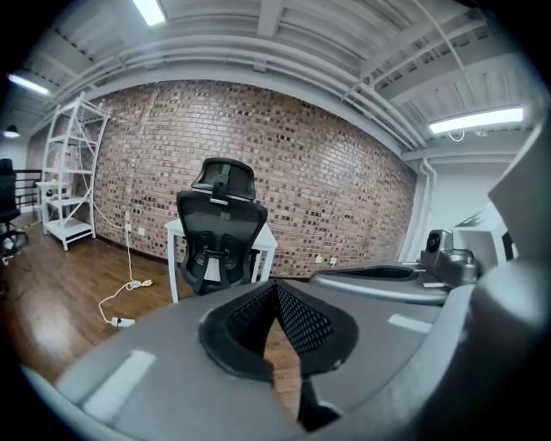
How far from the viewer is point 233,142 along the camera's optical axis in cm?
124.2

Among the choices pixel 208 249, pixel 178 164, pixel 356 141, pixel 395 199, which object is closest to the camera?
pixel 208 249

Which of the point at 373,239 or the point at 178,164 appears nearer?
the point at 178,164

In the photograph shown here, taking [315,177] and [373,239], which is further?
[373,239]

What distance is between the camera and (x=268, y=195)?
141.3 centimetres

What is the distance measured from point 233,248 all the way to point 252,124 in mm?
1307

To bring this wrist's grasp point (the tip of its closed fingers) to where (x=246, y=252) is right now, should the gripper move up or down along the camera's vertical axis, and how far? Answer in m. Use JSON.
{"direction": "down", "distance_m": 0.169}

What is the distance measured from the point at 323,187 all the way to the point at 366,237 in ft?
3.68

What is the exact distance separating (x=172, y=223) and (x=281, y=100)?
1.71 m

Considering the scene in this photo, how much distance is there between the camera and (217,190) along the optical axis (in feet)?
1.86

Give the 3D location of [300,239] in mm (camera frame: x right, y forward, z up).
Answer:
(302, 1576, -257)

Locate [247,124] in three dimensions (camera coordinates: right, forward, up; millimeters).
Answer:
(-308, 1229, 1032)

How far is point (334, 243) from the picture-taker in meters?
1.69

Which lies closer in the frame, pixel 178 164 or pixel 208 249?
pixel 208 249

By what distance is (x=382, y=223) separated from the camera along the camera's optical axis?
182.7cm

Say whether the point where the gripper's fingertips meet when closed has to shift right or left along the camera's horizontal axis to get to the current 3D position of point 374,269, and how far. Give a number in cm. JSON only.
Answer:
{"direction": "right", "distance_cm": 8.8}

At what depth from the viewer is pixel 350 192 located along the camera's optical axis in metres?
1.60

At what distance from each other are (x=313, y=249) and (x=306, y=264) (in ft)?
0.78

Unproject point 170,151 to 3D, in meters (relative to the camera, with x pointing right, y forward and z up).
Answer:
(-1.159, 1.111, 0.745)

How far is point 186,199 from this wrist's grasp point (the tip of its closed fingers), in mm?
711

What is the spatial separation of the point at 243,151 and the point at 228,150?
157mm

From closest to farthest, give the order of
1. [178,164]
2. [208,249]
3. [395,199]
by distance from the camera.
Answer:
[208,249] → [178,164] → [395,199]

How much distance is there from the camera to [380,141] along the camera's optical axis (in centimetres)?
155.8

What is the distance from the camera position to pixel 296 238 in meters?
1.56

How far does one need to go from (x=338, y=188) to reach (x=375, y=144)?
1.06 meters

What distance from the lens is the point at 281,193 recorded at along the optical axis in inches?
56.56

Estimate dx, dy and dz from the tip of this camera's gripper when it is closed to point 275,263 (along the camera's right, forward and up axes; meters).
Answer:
(-0.004, 1.465, -0.510)
